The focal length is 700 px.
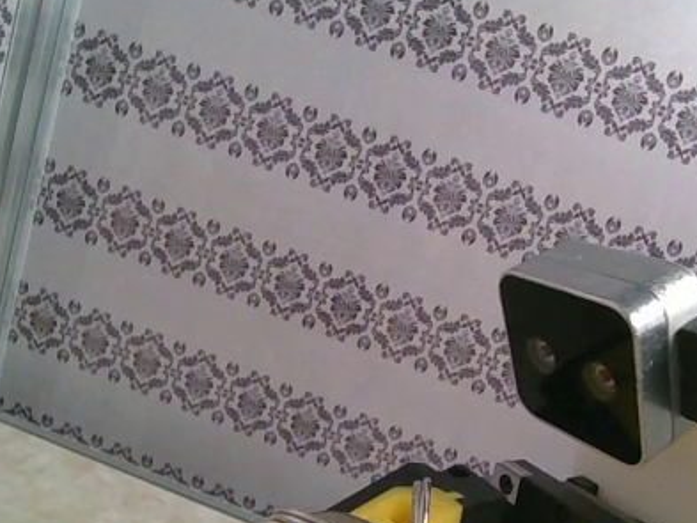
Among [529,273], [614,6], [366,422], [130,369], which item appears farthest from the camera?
[130,369]

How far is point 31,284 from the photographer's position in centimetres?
75.8

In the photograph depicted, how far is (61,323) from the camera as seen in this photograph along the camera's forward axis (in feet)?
2.481

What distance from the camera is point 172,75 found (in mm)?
696

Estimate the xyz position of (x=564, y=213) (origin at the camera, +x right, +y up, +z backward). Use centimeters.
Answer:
(19.7, 4.4, -62.7)

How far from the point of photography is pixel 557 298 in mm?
148

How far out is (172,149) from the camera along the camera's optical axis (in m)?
0.705

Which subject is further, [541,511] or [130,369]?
[130,369]

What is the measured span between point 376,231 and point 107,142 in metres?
0.281

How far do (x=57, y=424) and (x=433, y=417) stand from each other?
1.350 ft

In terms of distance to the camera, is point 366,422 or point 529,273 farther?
point 366,422

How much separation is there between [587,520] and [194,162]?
601 millimetres

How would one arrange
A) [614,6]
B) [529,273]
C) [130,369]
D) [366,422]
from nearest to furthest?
1. [529,273]
2. [614,6]
3. [366,422]
4. [130,369]

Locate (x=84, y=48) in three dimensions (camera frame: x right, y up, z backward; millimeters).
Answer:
(-251, 202, -712)

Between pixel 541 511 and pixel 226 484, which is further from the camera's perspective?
pixel 226 484

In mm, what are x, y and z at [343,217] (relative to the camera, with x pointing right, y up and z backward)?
(-4, 41, -674)

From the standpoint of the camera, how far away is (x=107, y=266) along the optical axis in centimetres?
73.6

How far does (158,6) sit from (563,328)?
636mm

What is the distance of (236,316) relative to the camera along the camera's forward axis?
71.1cm

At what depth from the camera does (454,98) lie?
638 mm

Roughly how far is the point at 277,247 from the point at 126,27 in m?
0.249

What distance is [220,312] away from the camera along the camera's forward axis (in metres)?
0.714
